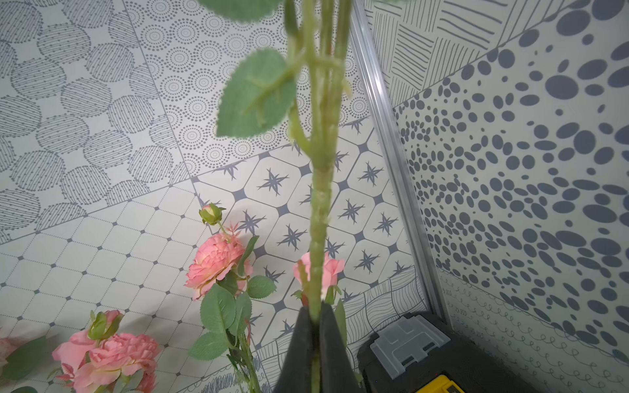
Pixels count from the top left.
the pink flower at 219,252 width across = 4.6 cm
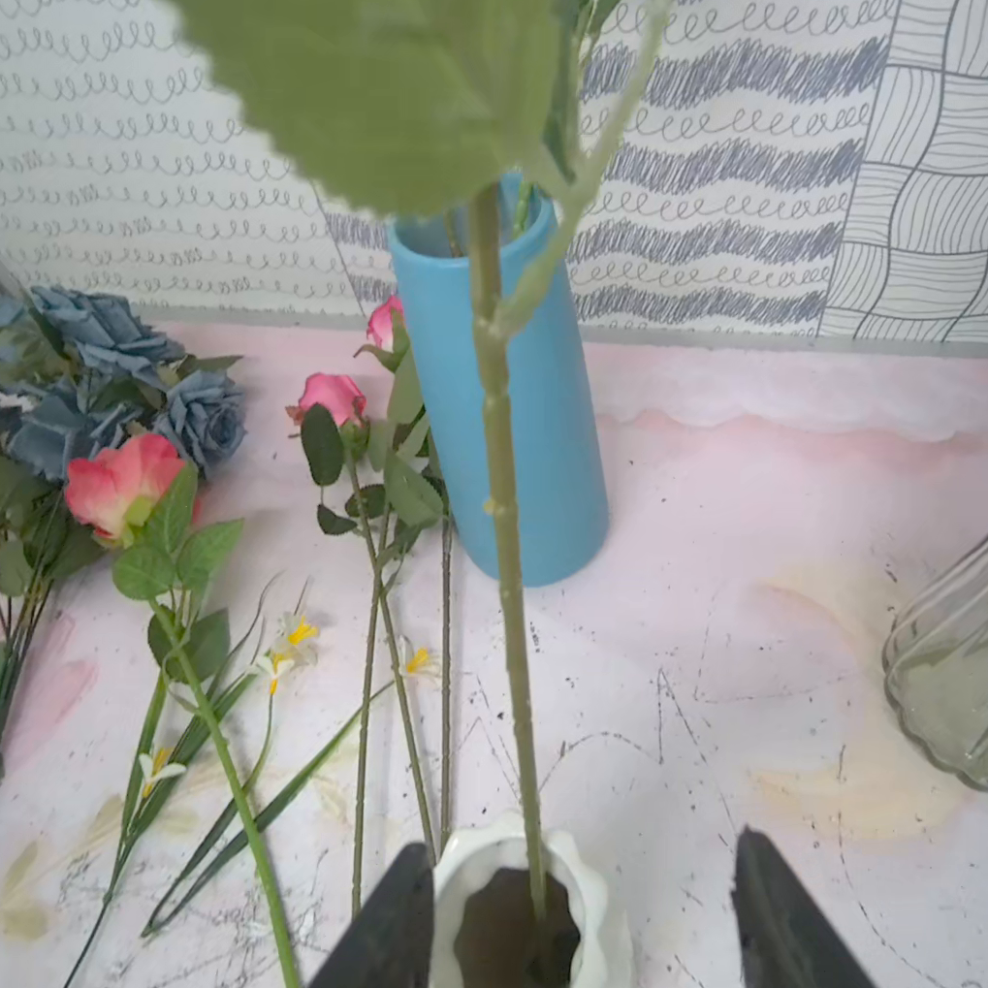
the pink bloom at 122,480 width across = 5.0 cm
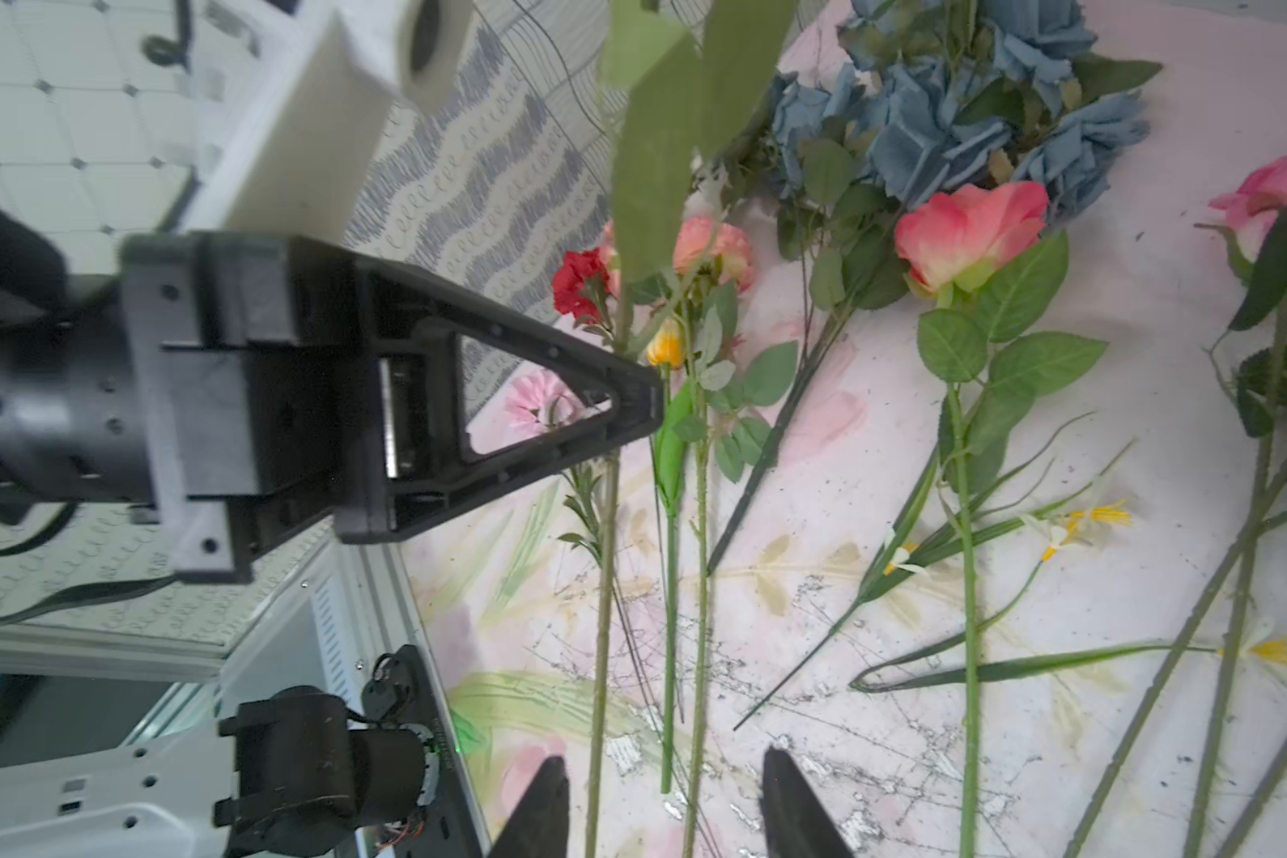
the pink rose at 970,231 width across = 4.8 cm
